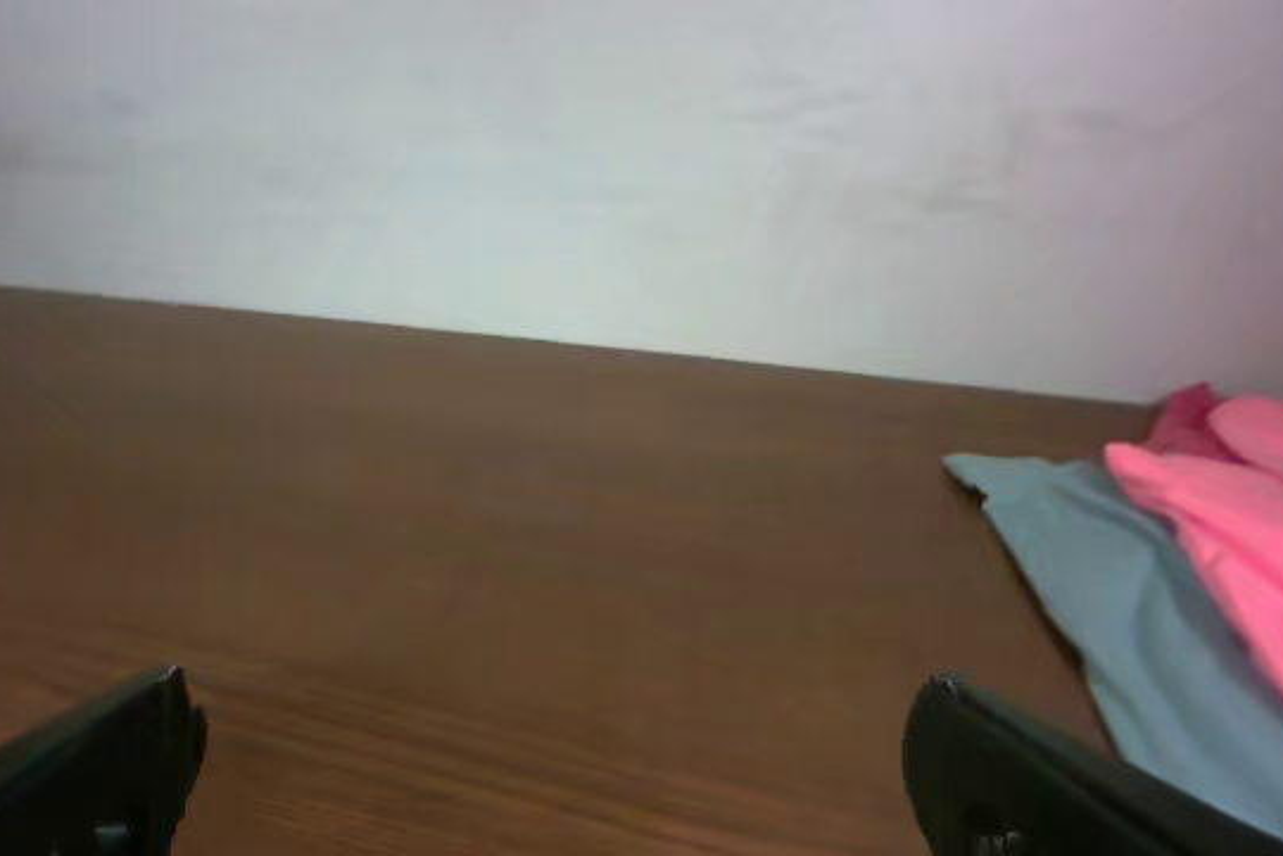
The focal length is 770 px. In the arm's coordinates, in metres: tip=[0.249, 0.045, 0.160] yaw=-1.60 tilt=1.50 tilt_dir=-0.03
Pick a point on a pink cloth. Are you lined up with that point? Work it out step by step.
Pink cloth: at (1241, 507)
Where the gripper would land if lowered straight down: below the picture
Offset right in the picture ≈ 0.338 m
Offset up in the picture ≈ 0.244 m
Picture right, in the arm's axes = (cos(yaw), sin(yaw)) = (cos(-1.60), sin(-1.60)) = (-0.029, -1.000)
Picture up, in the arm's axes = (-sin(yaw), cos(yaw)) = (1.000, -0.029)
Move = offset right × picture right + offset up × picture up = 0.338 × (-0.029, -1.000) + 0.244 × (1.000, -0.029) = (0.234, -0.345) m
New position = tip + move = (0.249, 0.045) + (0.234, -0.345) = (0.483, -0.300) m
Distance to move = √(0.234² + (-0.345)²) = 0.417 m
Lined up (within 0.02 m)? 0.417 ≥ 0.02, so no
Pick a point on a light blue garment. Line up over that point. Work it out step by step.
Light blue garment: at (1205, 726)
Where the gripper would land if lowered straight down: below the picture
Offset right in the picture ≈ 0.250 m
Offset up in the picture ≈ 0.135 m
Picture right, in the arm's axes = (cos(yaw), sin(yaw)) = (cos(-1.60), sin(-1.60)) = (-0.029, -1.000)
Picture up, in the arm's axes = (-sin(yaw), cos(yaw)) = (1.000, -0.029)
Move = offset right × picture right + offset up × picture up = 0.250 × (-0.029, -1.000) + 0.135 × (1.000, -0.029) = (0.128, -0.254) m
New position = tip + move = (0.249, 0.045) + (0.128, -0.254) = (0.377, -0.209) m
Distance to move = √(0.128² + (-0.254)²) = 0.284 m
Lined up before the move (within 0.02 m)? 0.284 ≥ 0.02, so no
